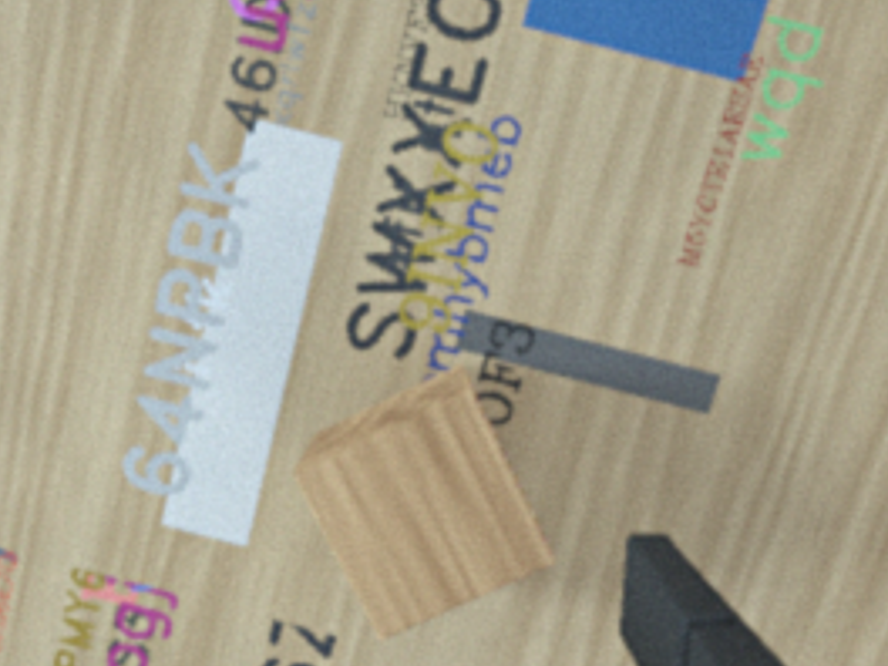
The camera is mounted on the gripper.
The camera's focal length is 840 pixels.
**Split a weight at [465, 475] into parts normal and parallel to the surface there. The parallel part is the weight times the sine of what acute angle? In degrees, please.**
0°.

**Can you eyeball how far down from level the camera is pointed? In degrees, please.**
84°.

